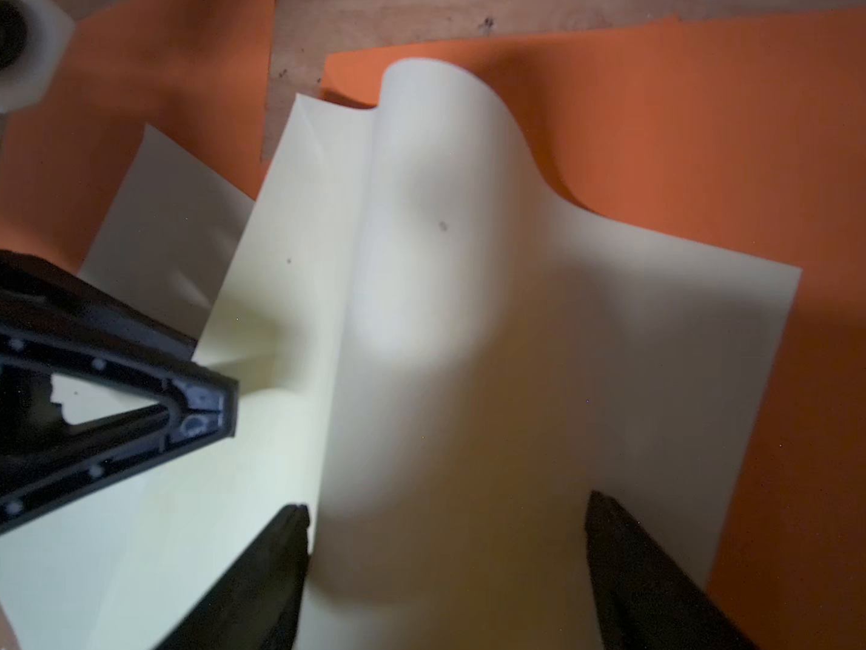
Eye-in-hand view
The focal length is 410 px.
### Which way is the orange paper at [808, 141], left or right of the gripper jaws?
right

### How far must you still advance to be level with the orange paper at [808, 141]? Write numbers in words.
four centimetres

